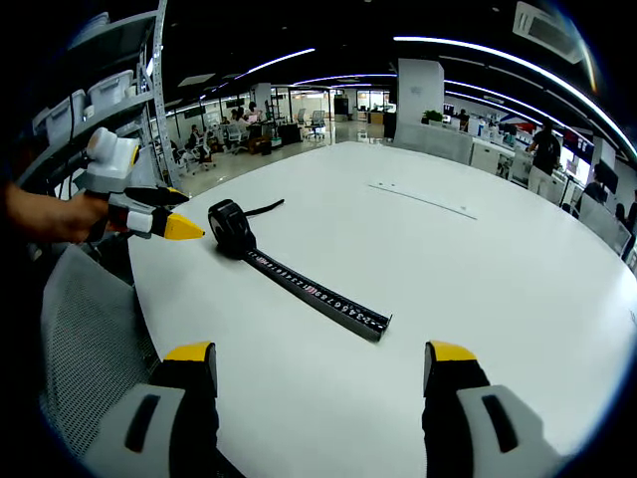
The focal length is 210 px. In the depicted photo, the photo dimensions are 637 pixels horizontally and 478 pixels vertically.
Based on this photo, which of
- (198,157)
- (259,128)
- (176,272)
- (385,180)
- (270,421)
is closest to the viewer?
(270,421)

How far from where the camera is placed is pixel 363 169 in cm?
65.6

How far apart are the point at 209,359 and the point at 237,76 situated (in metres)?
6.700

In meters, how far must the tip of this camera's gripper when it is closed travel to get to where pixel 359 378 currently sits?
0.088

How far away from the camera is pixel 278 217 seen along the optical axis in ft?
1.393

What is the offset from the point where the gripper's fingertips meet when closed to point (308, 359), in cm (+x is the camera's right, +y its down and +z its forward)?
(-1.8, 5.4, 6.7)

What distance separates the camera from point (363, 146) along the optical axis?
991mm

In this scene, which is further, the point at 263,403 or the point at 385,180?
the point at 385,180

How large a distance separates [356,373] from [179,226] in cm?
25.2

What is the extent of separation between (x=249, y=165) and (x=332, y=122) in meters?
3.135

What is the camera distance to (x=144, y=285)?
0.279 metres

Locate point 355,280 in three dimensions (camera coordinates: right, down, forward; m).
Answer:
(0.045, 0.046, 0.279)

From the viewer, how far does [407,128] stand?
96.8 cm

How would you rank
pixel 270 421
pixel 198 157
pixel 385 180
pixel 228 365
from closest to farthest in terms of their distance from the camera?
pixel 270 421 < pixel 228 365 < pixel 385 180 < pixel 198 157

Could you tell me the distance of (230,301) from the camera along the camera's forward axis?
25.7 cm

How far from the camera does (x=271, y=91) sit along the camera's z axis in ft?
15.672

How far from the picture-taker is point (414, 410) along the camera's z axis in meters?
0.137

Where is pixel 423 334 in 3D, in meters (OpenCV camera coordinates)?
(0.115, 0.099, 0.204)

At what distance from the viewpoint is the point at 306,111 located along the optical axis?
17.377 ft

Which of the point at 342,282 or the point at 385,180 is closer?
the point at 342,282

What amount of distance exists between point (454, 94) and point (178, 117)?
7.867 m

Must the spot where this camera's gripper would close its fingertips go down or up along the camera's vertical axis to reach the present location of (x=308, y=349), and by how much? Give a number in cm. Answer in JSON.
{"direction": "down", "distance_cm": 4.7}

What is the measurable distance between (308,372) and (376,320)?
9.1cm

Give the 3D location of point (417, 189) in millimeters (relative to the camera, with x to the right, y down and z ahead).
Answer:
(261, -155, 520)

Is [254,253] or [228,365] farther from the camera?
[254,253]

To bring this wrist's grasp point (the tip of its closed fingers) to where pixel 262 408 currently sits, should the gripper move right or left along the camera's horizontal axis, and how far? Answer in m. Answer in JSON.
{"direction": "left", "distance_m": 0.060}

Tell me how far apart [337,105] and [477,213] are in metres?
6.177
